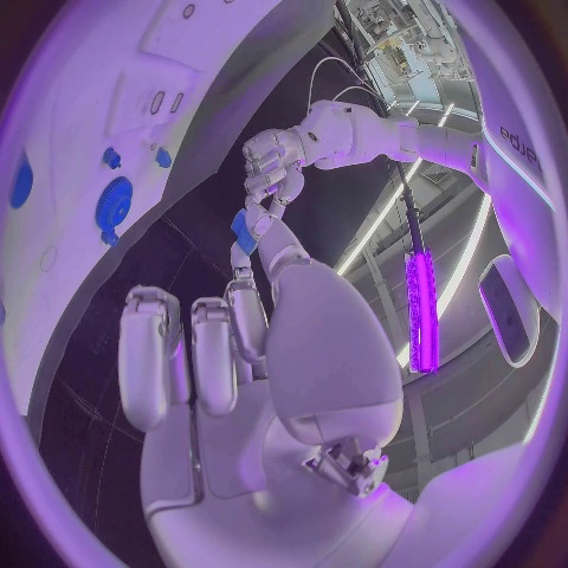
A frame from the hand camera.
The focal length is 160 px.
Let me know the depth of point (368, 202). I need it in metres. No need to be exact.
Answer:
~1.20 m
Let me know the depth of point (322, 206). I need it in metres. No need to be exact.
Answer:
~1.06 m
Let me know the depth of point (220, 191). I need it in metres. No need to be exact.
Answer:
~0.78 m
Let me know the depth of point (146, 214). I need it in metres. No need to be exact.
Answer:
~0.25 m
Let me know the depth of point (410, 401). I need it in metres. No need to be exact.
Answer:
~1.23 m
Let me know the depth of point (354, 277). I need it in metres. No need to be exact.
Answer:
~2.96 m
